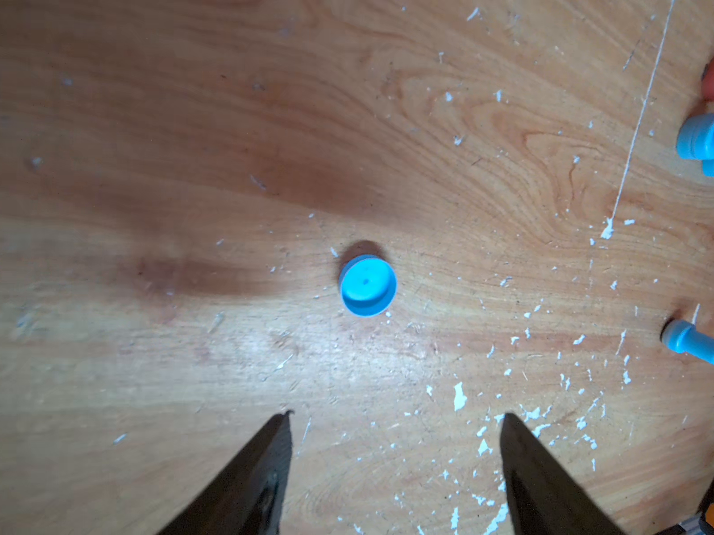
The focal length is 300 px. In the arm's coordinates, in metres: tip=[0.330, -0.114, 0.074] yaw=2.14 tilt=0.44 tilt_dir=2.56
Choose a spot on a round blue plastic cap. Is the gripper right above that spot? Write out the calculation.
Round blue plastic cap: pixel (368, 286)
Where the gripper would land: (346, 336)
Error right in the image ≈ 0.011 m
Error up in the image ≈ 0.024 m
Image right, in the arm's axes = (cos(yaw), sin(yaw)) = (cos(2.14), sin(2.14)) = (-0.539, 0.842)
Image up, in the arm's axes = (-sin(yaw), cos(yaw)) = (-0.842, -0.539)
Move = error right × image right + error up × image up = 0.011 × (-0.539, 0.842) + 0.024 × (-0.842, -0.539) = (-0.026, -0.004) m
New position = tip + move = (0.330, -0.114) + (-0.026, -0.004) = (0.304, -0.118) m
Distance to move = √((-0.026)² + (-0.004)²) = 0.026 m
Lined up (within 0.02 m)? 0.026 ≥ 0.02, so no
